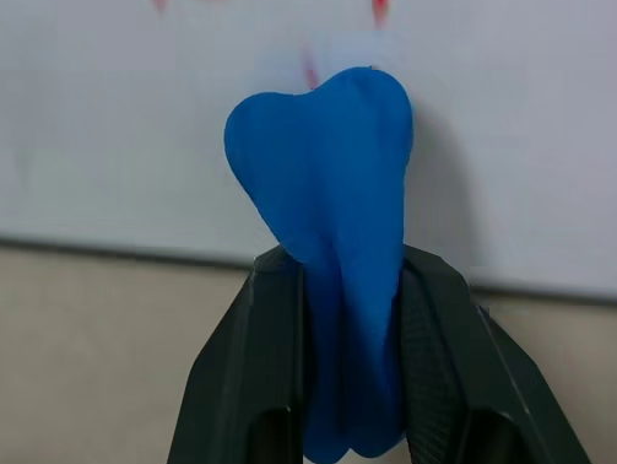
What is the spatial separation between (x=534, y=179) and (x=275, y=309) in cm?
7.1

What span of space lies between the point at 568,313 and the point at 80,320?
129mm

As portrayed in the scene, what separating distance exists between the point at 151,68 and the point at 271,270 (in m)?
0.055

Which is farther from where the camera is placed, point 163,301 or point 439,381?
point 163,301

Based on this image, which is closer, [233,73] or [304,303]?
[304,303]

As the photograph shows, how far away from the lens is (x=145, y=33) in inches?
3.82

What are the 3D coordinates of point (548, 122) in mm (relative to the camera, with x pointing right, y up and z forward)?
(49, 23, 100)

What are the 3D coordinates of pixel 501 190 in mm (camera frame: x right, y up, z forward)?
(44, 9, 111)

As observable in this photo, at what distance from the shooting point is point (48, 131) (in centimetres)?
11.4

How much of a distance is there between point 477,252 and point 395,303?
50mm

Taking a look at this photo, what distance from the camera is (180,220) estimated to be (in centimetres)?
12.7

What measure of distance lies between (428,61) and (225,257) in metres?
0.073

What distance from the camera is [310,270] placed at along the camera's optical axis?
84 mm

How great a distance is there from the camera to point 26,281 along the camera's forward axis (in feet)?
0.447

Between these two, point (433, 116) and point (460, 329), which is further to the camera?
point (433, 116)

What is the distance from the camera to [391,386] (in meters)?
0.081

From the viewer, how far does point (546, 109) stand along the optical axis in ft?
0.324

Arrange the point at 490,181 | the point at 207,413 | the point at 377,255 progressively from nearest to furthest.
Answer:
the point at 207,413 < the point at 377,255 < the point at 490,181

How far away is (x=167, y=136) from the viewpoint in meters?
0.111

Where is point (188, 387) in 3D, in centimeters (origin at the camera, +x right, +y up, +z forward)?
(-1.6, -2.0, 6.4)

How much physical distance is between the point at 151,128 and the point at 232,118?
0.028 meters

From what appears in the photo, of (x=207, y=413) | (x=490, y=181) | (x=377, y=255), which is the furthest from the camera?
(x=490, y=181)

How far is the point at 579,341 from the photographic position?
0.408ft
